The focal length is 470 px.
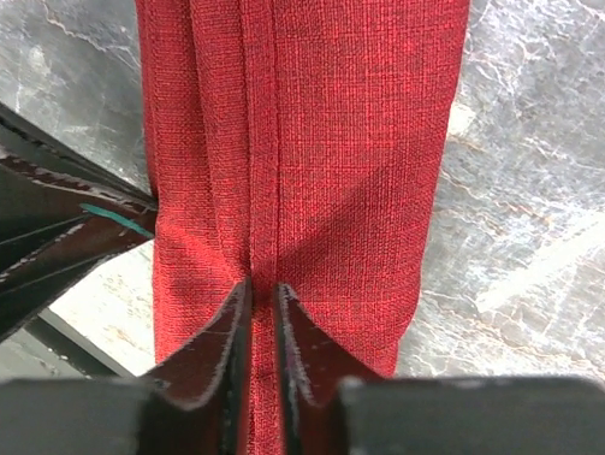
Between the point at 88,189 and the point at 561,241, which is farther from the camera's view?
the point at 561,241

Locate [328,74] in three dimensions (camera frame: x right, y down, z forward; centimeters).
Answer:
(0.7, -4.1, 12.6)

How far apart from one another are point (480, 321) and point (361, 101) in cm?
9.9

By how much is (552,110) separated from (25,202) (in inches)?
5.91

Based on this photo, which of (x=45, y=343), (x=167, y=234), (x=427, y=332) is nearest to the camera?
(x=167, y=234)

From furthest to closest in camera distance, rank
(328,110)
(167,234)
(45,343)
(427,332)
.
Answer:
(45,343) > (427,332) > (167,234) > (328,110)

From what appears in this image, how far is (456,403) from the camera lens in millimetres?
34

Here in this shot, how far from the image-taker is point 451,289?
174 mm

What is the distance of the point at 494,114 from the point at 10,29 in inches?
6.53

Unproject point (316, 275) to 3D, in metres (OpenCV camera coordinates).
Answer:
(0.004, 0.015, 0.149)

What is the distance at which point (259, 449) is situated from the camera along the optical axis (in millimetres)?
170

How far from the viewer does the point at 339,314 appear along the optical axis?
154 millimetres

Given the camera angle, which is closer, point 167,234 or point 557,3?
point 557,3

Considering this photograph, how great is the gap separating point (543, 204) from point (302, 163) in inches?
3.14

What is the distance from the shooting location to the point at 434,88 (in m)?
0.13

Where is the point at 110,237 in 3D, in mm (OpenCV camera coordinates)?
(-64, 3, 152)

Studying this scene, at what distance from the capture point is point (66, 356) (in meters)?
0.23

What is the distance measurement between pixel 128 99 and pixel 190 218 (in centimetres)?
5.0

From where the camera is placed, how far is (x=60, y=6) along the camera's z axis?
15.2 centimetres

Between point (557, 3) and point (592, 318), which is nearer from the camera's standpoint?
point (557, 3)

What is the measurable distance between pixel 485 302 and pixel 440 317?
1.7cm

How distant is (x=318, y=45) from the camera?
0.407 ft

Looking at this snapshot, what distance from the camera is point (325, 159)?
5.29 inches
